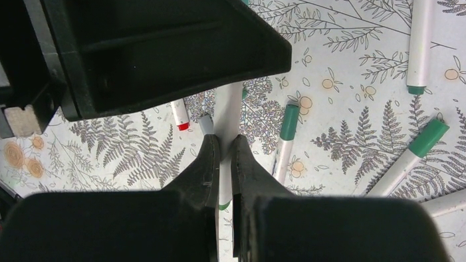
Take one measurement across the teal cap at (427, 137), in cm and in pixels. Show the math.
Actual span: about 3.1 cm
Edges: (414, 154), (441, 122)
Span in the image = sqrt((441 - 414)^2 + (154 - 122)^2) = 42 px
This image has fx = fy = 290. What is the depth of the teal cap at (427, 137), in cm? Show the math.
Distance = focal length * actual span / span in the image = 290 * 3.1 / 42 = 21.4 cm
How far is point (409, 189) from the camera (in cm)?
23.7
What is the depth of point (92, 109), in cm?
9.2
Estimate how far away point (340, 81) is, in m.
0.24
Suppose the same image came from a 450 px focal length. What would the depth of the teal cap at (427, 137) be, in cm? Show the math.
Distance = focal length * actual span / span in the image = 450 * 3.1 / 42 = 33.2 cm
